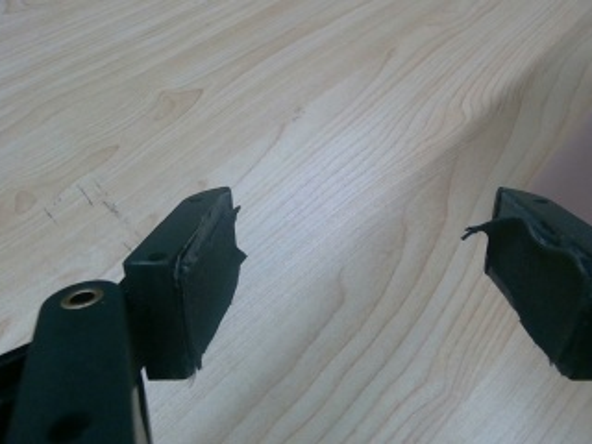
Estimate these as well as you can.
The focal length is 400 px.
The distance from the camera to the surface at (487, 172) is 0.242 metres.
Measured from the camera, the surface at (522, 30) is 0.312 metres away.
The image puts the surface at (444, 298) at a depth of 0.203 metres.
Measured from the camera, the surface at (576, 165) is 0.156 metres away.
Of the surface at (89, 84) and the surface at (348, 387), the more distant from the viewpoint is the surface at (89, 84).
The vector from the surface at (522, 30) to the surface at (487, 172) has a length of 0.159 metres.
